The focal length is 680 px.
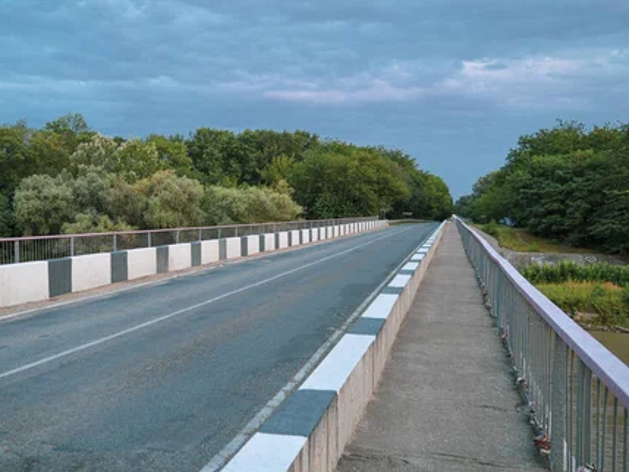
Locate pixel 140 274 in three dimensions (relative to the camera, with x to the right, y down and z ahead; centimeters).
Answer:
(-474, 106, 1820)

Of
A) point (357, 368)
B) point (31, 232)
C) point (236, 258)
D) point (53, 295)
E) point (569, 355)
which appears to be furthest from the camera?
point (31, 232)

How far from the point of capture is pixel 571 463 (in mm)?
4247

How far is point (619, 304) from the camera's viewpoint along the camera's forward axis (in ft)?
143

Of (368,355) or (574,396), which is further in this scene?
(368,355)

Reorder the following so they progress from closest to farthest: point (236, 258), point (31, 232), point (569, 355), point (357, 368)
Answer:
point (569, 355) → point (357, 368) → point (236, 258) → point (31, 232)

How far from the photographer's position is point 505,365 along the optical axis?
802 cm

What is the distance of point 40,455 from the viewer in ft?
15.8

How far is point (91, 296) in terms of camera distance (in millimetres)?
14067

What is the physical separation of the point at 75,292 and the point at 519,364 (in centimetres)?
1047

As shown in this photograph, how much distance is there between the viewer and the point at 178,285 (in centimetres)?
1665

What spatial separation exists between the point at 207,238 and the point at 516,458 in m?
21.8

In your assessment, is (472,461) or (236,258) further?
(236,258)

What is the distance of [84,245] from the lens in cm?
1669

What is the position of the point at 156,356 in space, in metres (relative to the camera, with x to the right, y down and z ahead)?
(-1.95, 1.49, 8.28)

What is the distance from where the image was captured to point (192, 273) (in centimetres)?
1997

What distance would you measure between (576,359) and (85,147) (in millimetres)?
66266

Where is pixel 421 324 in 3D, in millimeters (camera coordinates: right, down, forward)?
(1663, 1385, 10800)

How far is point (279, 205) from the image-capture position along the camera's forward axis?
62.7 meters

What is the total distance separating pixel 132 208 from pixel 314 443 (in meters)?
47.2

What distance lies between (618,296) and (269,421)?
146ft

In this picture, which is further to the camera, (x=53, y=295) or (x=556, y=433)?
(x=53, y=295)

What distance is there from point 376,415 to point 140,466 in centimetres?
215
